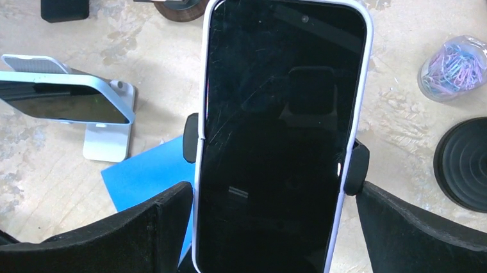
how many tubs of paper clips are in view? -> There's one, over on the right.
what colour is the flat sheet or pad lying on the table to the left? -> It's bright blue.
By how much, and which way, is the phone at [282, 128] off to the side of the gripper, in cm? -> Right: 0.4 cm
From the tips of the fingers, how far forward along the approach axis is the phone at [282, 128], in cm? -> 1.2 cm
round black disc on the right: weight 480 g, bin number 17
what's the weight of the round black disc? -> 480 g
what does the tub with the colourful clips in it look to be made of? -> It looks like clear plastic.
